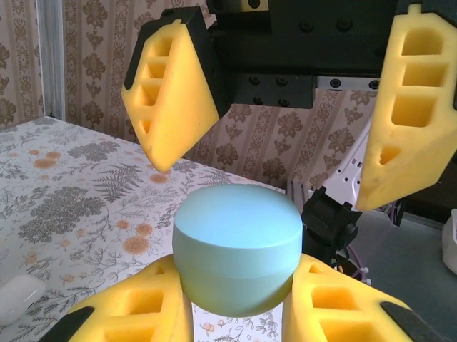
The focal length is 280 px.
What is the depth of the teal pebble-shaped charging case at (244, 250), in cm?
7.7
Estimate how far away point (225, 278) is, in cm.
6.9
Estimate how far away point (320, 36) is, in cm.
12.5
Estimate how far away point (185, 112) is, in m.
0.132
